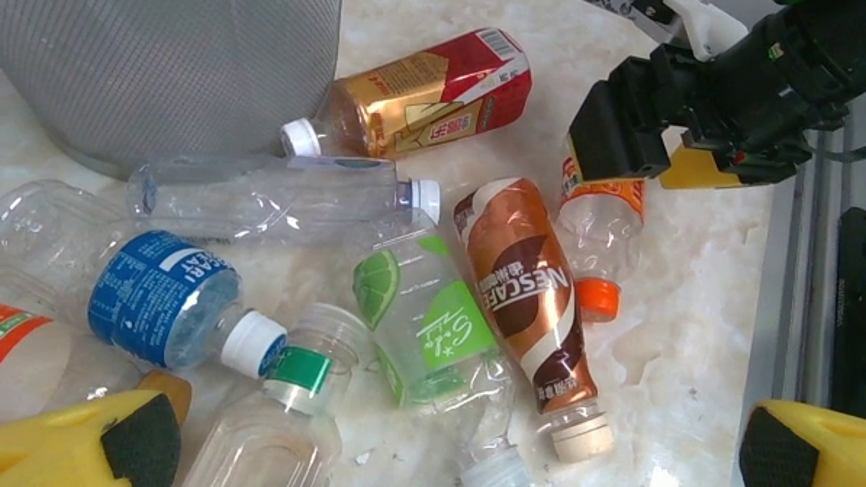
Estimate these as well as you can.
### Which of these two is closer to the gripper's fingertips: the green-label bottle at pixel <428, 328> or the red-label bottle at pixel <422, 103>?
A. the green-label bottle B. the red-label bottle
A.

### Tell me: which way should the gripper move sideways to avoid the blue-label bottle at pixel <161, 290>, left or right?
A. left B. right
B.

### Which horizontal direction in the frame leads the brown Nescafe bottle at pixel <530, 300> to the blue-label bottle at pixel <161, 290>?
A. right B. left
B.

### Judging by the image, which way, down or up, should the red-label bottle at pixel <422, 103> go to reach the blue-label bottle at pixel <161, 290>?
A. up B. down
B.

